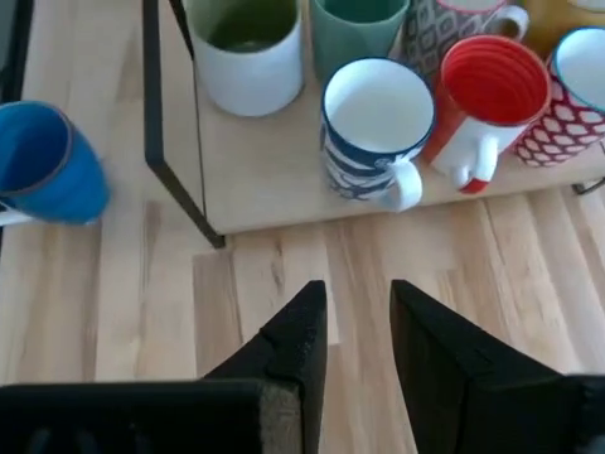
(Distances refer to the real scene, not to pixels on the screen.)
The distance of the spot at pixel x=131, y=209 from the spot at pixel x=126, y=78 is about 166 mm.
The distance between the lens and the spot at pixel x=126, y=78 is 482 mm.
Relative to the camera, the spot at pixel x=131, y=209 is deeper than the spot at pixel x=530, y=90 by 118 mm.
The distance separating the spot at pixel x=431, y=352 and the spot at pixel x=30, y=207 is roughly 371 mm.
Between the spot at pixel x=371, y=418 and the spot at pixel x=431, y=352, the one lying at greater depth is the spot at pixel x=371, y=418.
